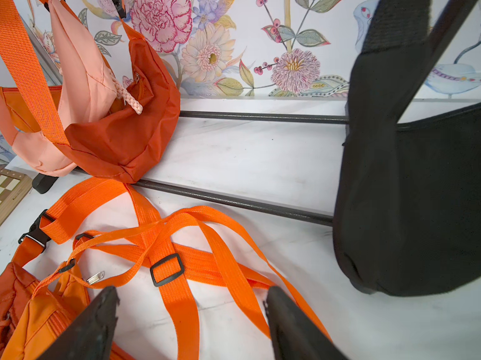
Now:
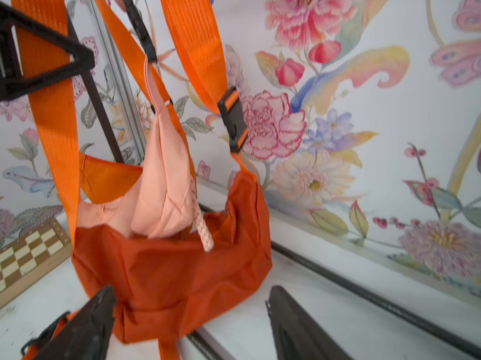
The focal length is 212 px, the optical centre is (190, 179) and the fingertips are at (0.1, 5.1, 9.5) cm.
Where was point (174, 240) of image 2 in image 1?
[119, 110]
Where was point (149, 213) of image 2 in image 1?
[82, 97]
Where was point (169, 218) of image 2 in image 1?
[97, 93]
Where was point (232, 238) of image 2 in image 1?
[151, 91]
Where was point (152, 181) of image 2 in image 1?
[73, 70]
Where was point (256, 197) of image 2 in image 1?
[151, 54]
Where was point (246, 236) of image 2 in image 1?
[158, 86]
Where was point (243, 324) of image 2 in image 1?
[174, 166]
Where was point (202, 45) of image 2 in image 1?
out of view
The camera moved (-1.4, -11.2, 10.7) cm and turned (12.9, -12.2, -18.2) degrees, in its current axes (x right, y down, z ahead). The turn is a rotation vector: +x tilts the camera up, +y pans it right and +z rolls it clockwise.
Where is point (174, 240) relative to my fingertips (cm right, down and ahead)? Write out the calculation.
In image 1: (119, 110)
Lens distortion: small, but non-square pixels can throw off triangulation
Depth by eye ≈ 26.4 cm
Right of the camera ≈ -1.9 cm
Down from the camera ≈ 7.1 cm
From the fingertips = (right, down, depth) - fingertips = (-1.9, 7.1, 26.4) - (0.1, 5.1, 9.5) = (-2.0, 2.0, 16.9) cm
Would the fingertips close on that exact spot? no
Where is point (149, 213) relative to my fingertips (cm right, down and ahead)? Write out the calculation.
In image 1: (82, 97)
Lens distortion: small, but non-square pixels can throw off triangulation
Depth by eye ≈ 25.1 cm
Right of the camera ≈ -4.8 cm
Down from the camera ≈ 3.7 cm
From the fingertips = (right, down, depth) - fingertips = (-4.8, 3.7, 25.1) - (0.1, 5.1, 9.5) = (-4.9, -1.4, 15.6) cm
Would the fingertips close on that exact spot? no
